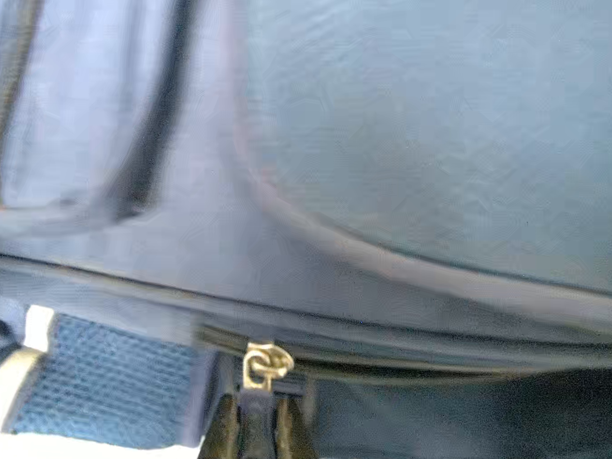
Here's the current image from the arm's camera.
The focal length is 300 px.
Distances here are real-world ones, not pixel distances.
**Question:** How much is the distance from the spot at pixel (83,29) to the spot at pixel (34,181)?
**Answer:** 0.034 m.

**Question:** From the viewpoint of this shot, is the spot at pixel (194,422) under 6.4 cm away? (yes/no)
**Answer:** No.

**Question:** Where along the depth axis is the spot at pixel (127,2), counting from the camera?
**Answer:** 0.058 m.

